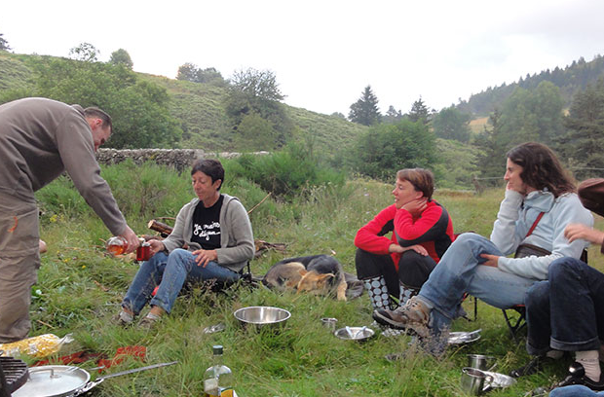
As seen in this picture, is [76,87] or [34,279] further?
[76,87]

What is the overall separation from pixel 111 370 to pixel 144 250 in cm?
121

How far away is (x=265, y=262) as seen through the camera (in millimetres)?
6288

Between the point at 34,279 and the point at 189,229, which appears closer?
the point at 34,279

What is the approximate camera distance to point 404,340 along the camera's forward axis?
344cm

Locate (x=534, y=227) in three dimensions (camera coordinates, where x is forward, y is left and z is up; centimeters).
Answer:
(361, -169, -21)

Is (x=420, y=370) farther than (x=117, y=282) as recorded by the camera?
No

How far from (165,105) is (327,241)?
30.2 meters

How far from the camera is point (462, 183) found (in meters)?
43.3

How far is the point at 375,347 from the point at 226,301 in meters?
1.29

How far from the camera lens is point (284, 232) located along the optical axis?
323 inches

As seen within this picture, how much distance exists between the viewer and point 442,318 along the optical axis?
3.50m

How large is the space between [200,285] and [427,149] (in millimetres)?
30626

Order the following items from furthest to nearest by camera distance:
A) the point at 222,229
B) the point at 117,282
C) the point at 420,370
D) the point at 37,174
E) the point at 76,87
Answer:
the point at 76,87, the point at 117,282, the point at 222,229, the point at 37,174, the point at 420,370

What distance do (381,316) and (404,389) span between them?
856mm

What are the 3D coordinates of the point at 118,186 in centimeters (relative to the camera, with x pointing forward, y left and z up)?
(843, 316, 21)

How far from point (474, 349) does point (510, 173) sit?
1.31 metres

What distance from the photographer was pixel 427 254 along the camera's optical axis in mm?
4117

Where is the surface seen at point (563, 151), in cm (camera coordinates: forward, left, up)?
(3746, -1979, 359)

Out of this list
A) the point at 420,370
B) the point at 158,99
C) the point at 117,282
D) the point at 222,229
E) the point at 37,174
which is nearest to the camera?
the point at 420,370

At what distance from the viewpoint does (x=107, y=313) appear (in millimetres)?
4071

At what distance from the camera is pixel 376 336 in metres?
3.77

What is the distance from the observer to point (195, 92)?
5456 cm
